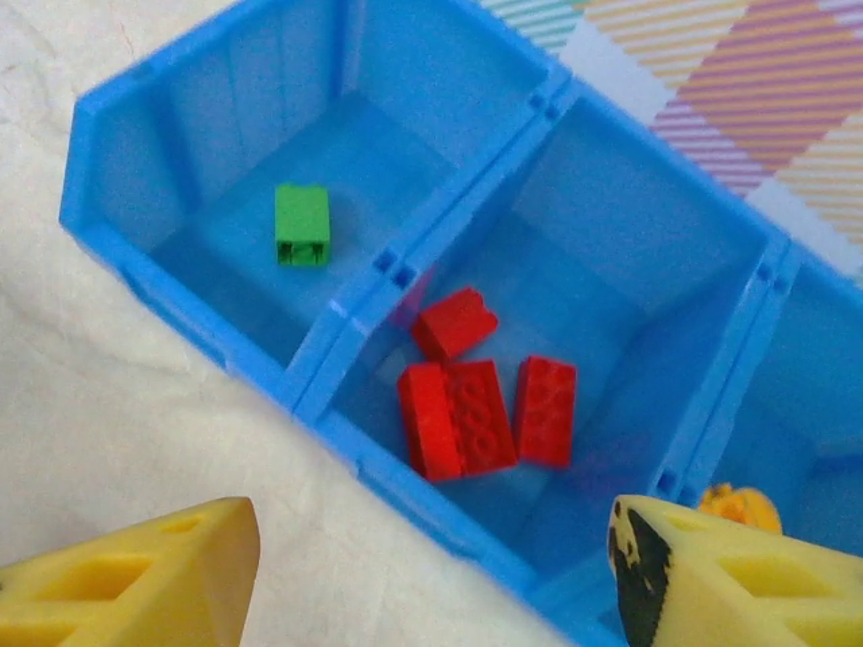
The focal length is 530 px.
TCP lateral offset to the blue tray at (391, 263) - 17 millimetres left
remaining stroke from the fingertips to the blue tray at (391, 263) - 154 millimetres
